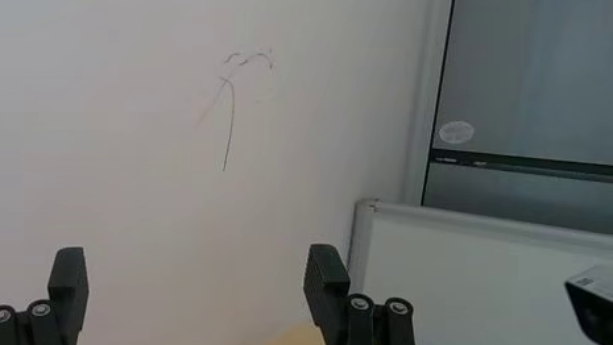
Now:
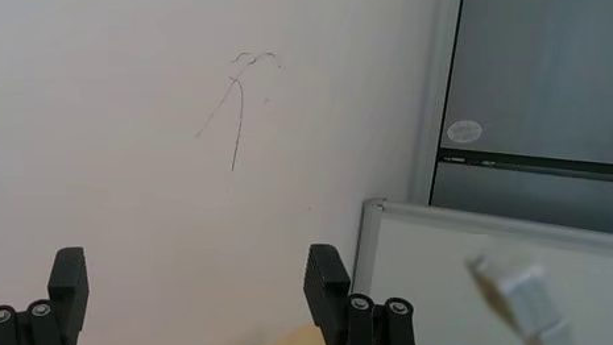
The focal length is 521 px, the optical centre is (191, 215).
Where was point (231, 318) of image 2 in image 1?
[225, 318]
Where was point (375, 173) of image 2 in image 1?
[367, 173]
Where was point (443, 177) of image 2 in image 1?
[435, 177]
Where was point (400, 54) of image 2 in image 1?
[391, 56]
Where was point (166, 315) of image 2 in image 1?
[160, 316]
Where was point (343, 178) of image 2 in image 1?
[336, 179]
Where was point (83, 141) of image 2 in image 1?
[76, 141]
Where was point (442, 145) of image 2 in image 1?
[434, 146]
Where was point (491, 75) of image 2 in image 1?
[482, 76]
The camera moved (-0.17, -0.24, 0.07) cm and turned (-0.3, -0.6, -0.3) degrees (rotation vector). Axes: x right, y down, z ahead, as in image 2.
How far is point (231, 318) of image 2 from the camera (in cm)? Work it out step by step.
Same point in image 1: (225, 318)
Lens distortion: small
Corrected for the turn = (225, 318) rotated by (0.3, 0.6, 0.3) degrees = (230, 315)
Disparity in y = 315 - 318 = -3 px, too small to triangulate
Depth: about 70.2 cm
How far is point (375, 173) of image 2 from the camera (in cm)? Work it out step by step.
Same point in image 1: (367, 173)
Lens distortion: small
Corrected for the turn = (367, 173) rotated by (0.3, 0.6, 0.3) degrees = (373, 171)
Disparity in x = 373 - 375 = -2 px, too small to triangulate
Depth: about 100.0 cm
